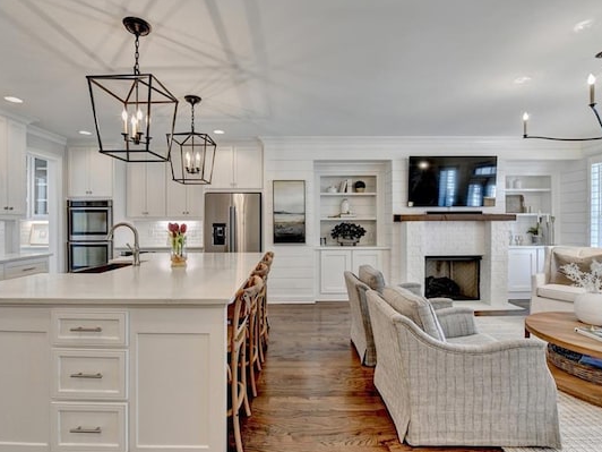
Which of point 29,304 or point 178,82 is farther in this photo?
point 178,82

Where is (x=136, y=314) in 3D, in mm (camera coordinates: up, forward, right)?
(-450, 1728, -838)

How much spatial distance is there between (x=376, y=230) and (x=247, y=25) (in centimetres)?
455

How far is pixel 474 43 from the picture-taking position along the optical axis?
2.63m

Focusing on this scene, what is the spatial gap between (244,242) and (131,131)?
351cm

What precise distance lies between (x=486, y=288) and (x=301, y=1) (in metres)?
5.12

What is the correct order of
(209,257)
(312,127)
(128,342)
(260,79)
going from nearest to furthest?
(128,342), (260,79), (209,257), (312,127)

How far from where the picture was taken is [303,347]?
3.57 metres

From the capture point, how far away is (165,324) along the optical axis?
1.72 meters

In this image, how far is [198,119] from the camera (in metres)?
4.61

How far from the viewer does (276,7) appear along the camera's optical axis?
220cm

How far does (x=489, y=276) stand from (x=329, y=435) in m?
4.42

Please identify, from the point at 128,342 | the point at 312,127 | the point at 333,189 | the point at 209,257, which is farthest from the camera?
the point at 333,189

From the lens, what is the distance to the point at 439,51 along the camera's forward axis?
2.76 meters

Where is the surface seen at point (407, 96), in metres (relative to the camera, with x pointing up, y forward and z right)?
(1.42, 3.76, 1.18)

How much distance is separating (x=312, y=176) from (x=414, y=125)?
68.4 inches

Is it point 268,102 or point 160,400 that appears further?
point 268,102

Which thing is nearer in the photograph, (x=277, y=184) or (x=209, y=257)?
(x=209, y=257)

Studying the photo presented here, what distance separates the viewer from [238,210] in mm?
5605

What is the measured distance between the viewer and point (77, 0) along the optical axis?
83.4 inches

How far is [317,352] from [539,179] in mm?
5590

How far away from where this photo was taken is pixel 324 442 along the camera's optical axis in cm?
202

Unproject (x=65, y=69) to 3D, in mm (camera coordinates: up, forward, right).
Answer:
(1406, 3089, -2125)
